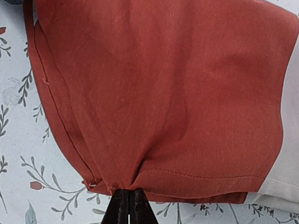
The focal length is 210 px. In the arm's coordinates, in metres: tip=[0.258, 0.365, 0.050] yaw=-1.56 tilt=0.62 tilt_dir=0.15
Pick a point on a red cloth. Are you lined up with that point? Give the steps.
Red cloth: pixel (162, 64)
Where the gripper would land if lowered straight down: (133, 181)
Gap right in the picture ≈ 0.020 m
Gap up in the picture ≈ 0.071 m
Picture right, in the arm's axes = (cos(yaw), sin(yaw)) = (cos(-1.56), sin(-1.56)) = (0.011, -1.000)
Picture up, in the arm's axes = (-sin(yaw), cos(yaw)) = (1.000, 0.011)
Move = gap right · picture right + gap up · picture up = 0.020 · (0.011, -1.000) + 0.071 · (1.000, 0.011) = (0.071, -0.019) m
Target = tip + move = (0.258, 0.365) + (0.071, -0.019) = (0.329, 0.346) m
Distance to move = √(0.071² + (-0.019)²) = 0.073 m
Lined up (within 0.02 m)? 0.073 ≥ 0.02, so no
